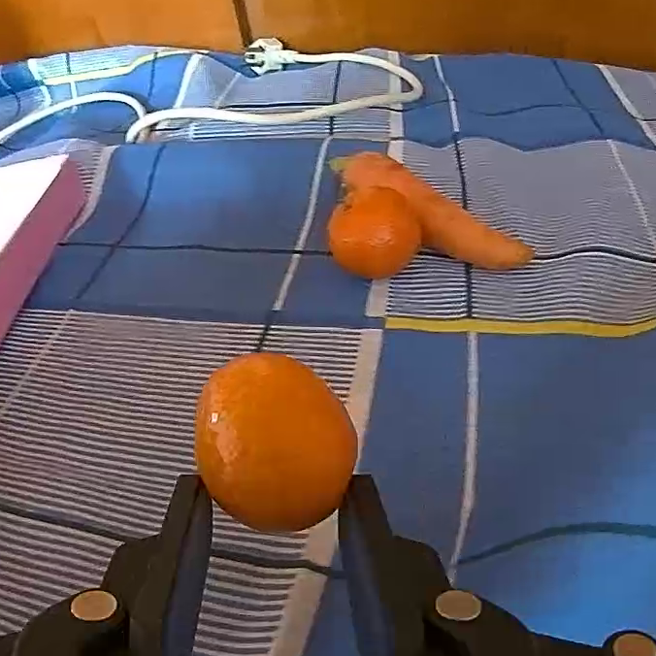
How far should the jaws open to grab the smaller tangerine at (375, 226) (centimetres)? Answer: 3.7 centimetres
